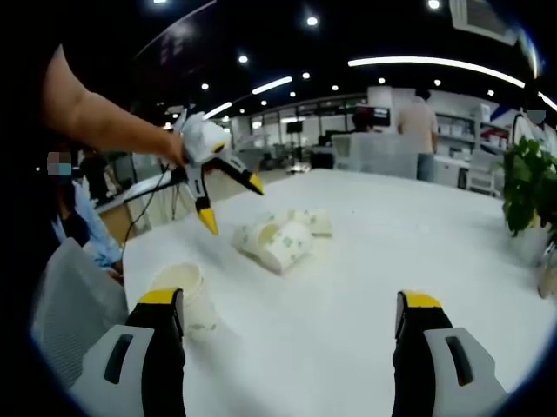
Of the white bench at x=392, y=252 and the plain cup at x=198, y=306, the more distant from the viewpoint is the white bench.
Pixel x=253, y=330 appears at a camera distance of 8.0 inches.
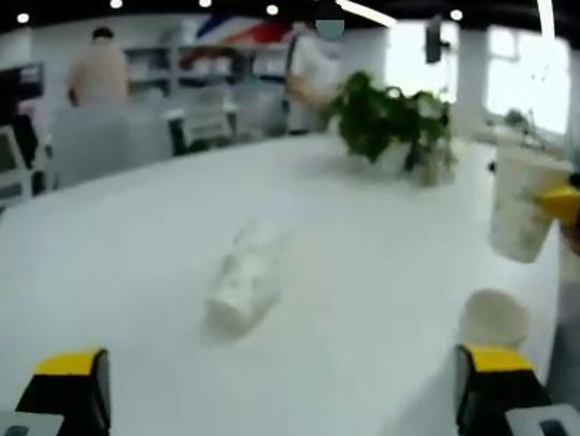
Of pixel x=519, y=176 and the worktop at x=357, y=299, the more distant from the viewpoint is the worktop at x=357, y=299.
Pixel x=266, y=210 appears at a camera distance of 26.1 inches.
